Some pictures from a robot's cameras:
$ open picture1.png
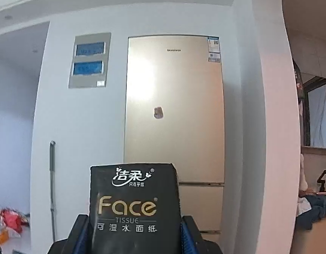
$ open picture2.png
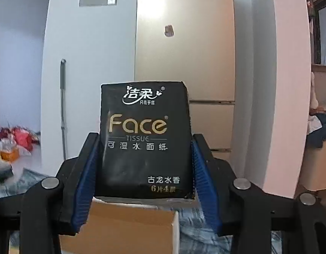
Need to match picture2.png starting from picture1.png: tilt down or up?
Down

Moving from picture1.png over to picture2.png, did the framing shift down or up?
Down

